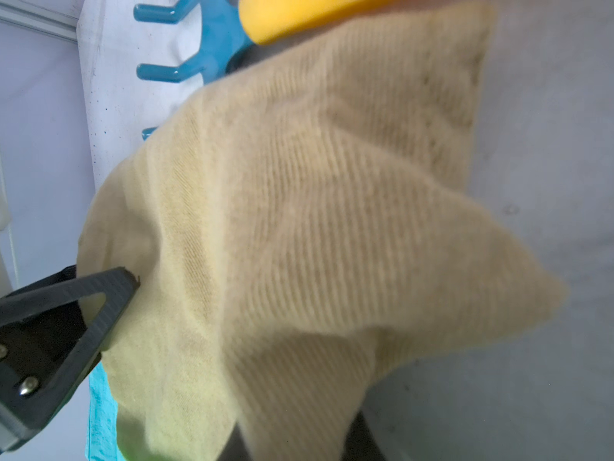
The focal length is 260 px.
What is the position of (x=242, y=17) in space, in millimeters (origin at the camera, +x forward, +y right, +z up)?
(93, -24, 73)

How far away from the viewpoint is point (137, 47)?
0.231 m

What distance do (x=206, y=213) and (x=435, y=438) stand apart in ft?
0.356

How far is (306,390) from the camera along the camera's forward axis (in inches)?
2.38

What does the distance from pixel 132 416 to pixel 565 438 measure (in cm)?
21.7

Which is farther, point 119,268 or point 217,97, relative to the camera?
point 119,268

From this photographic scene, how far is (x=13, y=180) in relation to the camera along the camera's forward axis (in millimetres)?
431

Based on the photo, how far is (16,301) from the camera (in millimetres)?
133

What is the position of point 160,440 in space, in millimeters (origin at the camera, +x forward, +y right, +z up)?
(150, -87, -116)

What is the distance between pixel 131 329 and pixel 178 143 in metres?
0.120

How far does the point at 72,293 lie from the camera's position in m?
0.143

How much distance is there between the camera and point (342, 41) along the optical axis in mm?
62

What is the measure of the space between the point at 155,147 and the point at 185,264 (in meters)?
0.057

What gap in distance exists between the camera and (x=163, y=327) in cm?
14.6

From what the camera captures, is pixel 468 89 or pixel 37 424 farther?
pixel 37 424

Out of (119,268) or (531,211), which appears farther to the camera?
(119,268)

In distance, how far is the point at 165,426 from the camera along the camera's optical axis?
0.145 m

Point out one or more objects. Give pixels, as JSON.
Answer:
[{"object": "cloth", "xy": [331, 239]}]
